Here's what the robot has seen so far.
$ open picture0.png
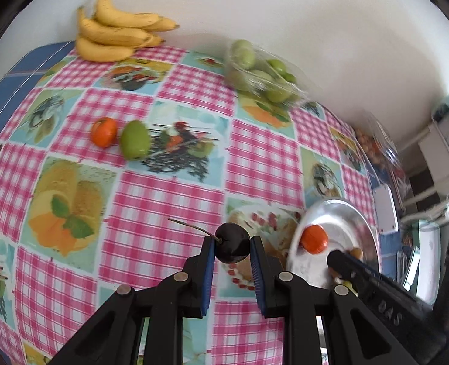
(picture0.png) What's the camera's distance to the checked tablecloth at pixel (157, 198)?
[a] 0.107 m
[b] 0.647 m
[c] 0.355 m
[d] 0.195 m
d
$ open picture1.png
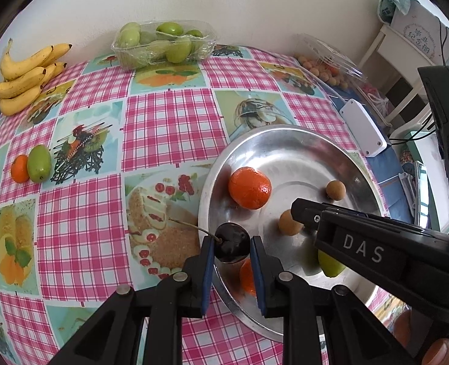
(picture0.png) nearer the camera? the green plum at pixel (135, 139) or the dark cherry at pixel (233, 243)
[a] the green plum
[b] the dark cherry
b
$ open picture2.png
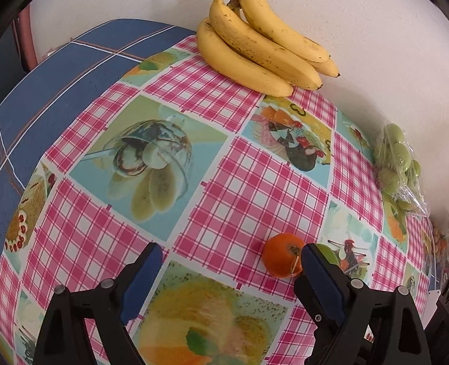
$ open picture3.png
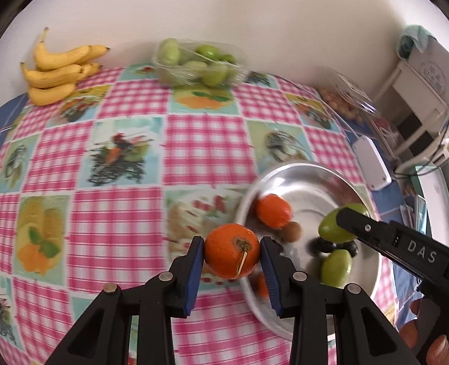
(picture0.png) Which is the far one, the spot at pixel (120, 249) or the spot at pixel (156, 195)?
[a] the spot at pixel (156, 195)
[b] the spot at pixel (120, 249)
a
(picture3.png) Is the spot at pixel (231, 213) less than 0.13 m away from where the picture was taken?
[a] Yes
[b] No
b
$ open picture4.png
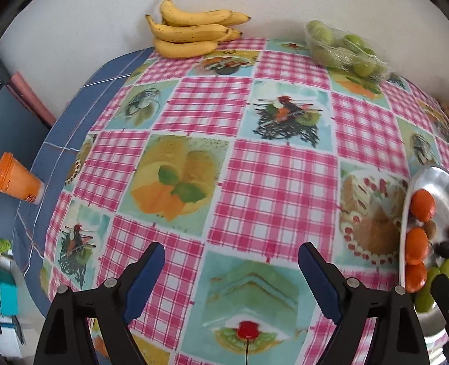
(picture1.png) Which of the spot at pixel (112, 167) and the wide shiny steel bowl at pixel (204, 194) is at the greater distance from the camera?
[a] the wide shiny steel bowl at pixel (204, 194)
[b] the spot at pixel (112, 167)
b
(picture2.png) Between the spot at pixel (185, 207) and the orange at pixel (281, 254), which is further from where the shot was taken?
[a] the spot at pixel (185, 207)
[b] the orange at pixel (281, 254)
a
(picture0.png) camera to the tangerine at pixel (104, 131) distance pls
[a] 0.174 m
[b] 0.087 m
a
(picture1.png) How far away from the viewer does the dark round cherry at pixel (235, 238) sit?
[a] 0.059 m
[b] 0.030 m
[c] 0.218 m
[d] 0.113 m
d
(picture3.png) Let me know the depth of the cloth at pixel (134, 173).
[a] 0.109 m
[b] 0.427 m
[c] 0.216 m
c
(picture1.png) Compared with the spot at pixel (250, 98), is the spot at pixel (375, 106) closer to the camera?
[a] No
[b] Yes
a
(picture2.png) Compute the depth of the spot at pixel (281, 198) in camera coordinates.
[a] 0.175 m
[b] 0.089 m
a
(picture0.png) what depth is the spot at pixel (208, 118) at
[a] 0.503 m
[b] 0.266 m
b
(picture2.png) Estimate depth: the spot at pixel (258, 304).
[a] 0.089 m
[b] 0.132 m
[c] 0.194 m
b
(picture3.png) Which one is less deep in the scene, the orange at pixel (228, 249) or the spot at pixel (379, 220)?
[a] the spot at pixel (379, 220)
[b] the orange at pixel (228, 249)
b
